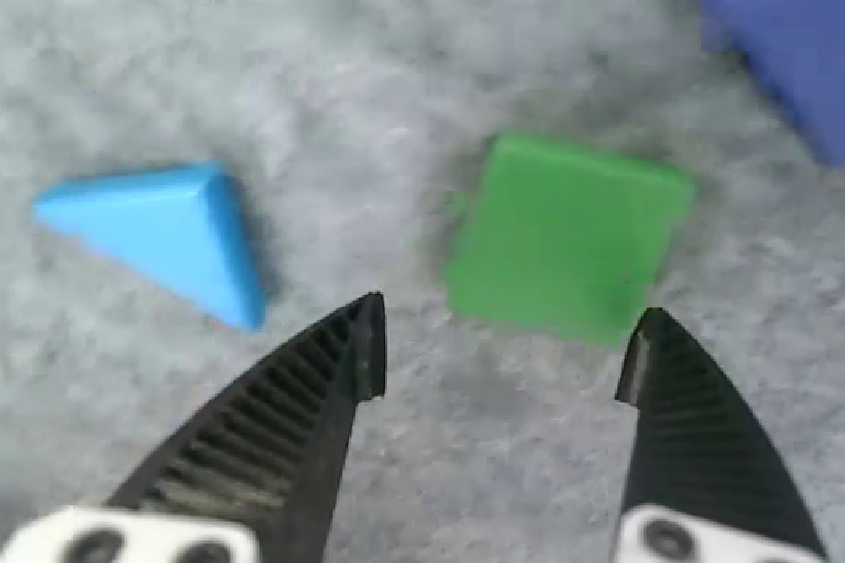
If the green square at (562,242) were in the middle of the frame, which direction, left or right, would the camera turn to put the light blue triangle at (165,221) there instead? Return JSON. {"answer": "left"}
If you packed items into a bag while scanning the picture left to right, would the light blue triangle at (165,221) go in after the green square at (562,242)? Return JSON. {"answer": "no"}
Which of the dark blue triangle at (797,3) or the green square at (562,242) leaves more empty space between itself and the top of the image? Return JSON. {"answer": "the green square"}
